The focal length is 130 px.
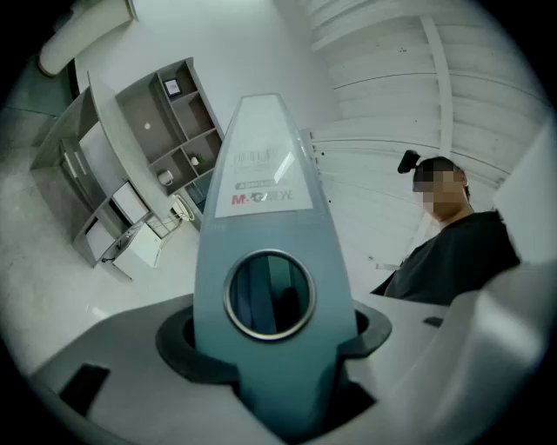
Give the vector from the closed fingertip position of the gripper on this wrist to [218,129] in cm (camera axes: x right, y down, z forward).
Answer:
(-40.4, -67.1, 60.3)

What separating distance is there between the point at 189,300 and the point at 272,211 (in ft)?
0.27

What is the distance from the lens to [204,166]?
77.9 cm

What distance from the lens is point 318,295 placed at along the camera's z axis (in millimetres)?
63

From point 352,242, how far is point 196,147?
3138 millimetres

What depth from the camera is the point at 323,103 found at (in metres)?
1.20

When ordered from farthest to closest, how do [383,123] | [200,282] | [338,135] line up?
[338,135] > [383,123] > [200,282]

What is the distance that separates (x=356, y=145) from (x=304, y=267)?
6.957ft

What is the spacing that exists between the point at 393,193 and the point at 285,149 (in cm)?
213.4

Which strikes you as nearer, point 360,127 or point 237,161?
point 237,161

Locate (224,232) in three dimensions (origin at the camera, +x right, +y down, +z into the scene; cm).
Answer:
(-3.4, 0.6, 8.0)

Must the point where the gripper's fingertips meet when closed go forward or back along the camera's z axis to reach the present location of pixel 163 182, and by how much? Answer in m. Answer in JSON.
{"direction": "forward", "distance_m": 0.635}

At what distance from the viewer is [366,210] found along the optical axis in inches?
78.90

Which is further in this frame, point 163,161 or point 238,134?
point 163,161

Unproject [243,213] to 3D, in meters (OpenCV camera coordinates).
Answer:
(-0.023, -0.006, 0.085)

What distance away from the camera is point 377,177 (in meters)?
1.55

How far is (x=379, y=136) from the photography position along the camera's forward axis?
1.20m

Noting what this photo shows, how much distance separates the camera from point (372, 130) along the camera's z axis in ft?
4.05

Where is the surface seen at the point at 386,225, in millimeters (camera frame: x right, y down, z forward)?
(1790, 49, 1811)

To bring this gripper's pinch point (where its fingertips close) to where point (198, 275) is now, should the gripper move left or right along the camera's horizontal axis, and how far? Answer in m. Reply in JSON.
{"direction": "left", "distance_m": 0.056}

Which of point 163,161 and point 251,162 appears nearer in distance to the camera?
point 251,162

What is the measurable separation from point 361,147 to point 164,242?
2.71 m

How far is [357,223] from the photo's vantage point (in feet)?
7.66

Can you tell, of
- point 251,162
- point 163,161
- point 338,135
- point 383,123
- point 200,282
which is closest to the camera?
point 200,282

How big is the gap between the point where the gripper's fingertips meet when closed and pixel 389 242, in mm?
2677

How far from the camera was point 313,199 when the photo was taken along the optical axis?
0.09 meters

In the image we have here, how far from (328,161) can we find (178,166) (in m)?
2.13
